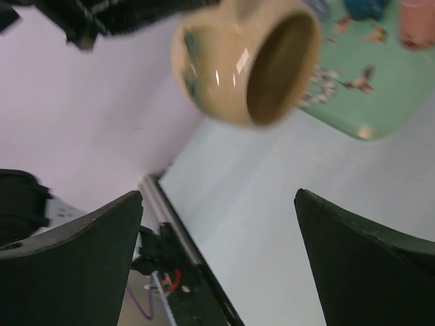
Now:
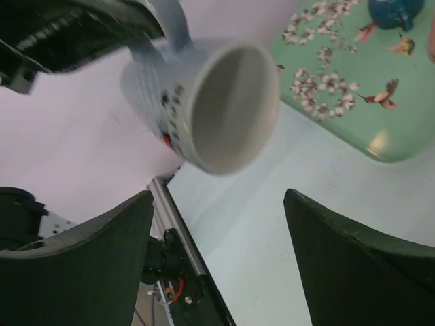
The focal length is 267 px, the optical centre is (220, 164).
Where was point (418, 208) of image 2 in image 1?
[398, 180]
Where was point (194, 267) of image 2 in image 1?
[190, 257]
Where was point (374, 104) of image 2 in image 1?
[353, 89]
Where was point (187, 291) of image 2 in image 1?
[184, 280]
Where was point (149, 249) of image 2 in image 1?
[146, 240]
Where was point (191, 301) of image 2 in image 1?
[189, 290]
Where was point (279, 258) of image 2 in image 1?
[273, 239]
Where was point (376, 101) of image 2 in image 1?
[355, 86]
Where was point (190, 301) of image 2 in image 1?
[188, 290]
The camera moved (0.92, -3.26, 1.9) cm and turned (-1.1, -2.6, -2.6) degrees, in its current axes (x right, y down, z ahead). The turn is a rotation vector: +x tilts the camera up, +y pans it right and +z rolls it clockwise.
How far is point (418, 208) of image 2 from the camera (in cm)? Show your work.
Match in image 1: (398, 180)
Lens distortion: small
Corrected for the turn = (398, 180) rotated by (1.1, 2.6, 2.6) degrees = (415, 184)
Disparity in y = 184 - 208 = -24 px
Pixels from centre = 184 - 164 = 20 px
Depth = (focal length * move down - pixels from centre * move ahead) / disparity = (267 * (-3.26) - 20 * 1.9) / (-24) = (-870.42 - 38) / (-24) = -908.42 / (-24) = 37.9 cm
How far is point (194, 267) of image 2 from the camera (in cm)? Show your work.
Match in image 1: (190, 257)
Lens distortion: small
Corrected for the turn = (190, 257) rotated by (1.1, 2.6, 2.6) degrees = (198, 250)
Disparity in y = 250 - 267 = -17 px
Pixels from centre = 250 - 164 = 86 px
Depth = (focal length * move down - pixels from centre * move ahead) / disparity = (267 * (-3.26) - 86 * 1.9) / (-17) = (-870.42 - 163.4) / (-17) = -1033.82 / (-17) = 60.8 cm
